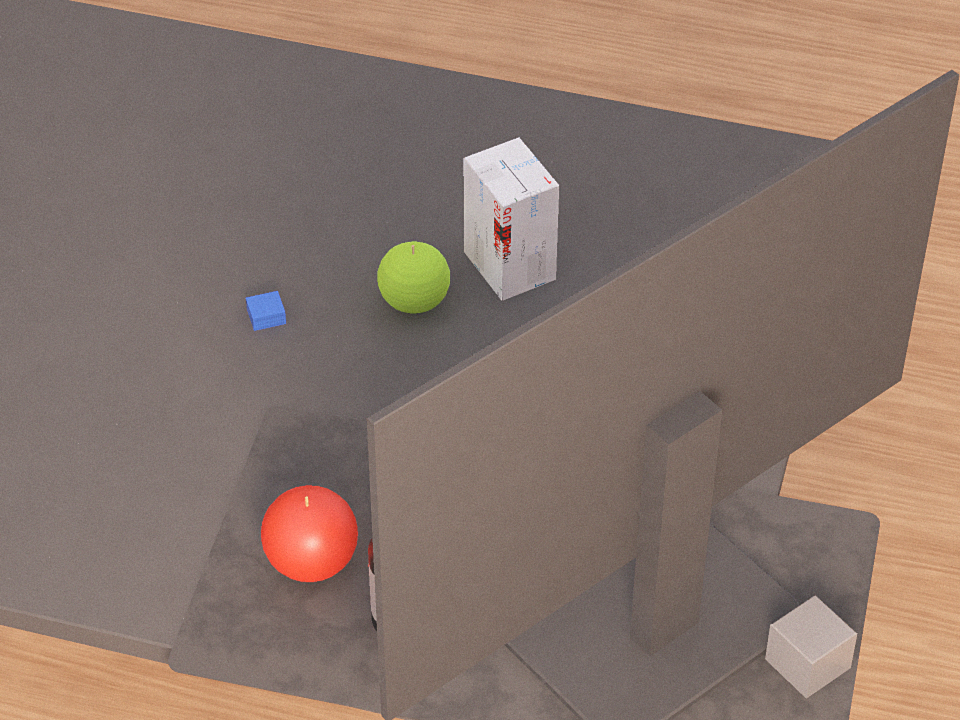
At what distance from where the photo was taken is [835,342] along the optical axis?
197.4 centimetres

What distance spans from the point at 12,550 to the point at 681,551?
1.940ft

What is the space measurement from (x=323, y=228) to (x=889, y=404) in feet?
3.468

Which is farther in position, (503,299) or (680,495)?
(503,299)

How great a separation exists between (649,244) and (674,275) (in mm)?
636

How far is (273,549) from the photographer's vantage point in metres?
2.056

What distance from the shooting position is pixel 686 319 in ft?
5.886

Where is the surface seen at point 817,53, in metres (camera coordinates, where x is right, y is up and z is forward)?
(0.505, 0.458, 3.652)

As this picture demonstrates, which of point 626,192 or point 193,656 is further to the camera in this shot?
point 626,192

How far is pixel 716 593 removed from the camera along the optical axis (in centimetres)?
207.6

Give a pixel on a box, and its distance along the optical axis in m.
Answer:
(510,218), 2.251 m

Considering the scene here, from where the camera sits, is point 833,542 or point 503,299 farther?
point 503,299

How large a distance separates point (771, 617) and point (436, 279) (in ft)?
1.521

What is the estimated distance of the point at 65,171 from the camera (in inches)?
96.37

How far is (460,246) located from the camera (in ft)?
7.796

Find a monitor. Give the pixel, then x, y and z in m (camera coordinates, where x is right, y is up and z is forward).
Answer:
(648, 436), at (0.128, -0.058, 1.852)

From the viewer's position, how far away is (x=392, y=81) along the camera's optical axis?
254.2cm

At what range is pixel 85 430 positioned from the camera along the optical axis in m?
2.215

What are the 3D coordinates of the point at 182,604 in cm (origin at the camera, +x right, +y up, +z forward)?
(-25.4, -20.8, 208.1)
